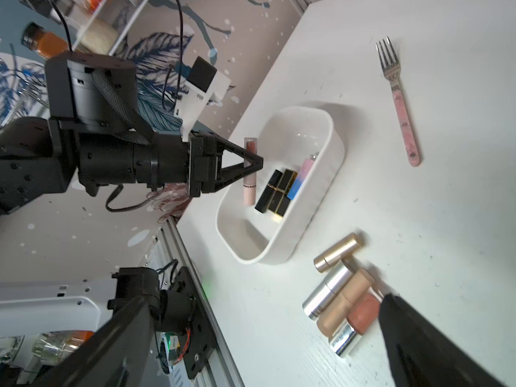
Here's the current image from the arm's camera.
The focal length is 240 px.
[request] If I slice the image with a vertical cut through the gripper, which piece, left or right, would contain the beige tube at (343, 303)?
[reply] right
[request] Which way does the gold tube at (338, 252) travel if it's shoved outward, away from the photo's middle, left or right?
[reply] right
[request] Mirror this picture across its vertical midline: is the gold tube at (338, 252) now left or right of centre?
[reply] left
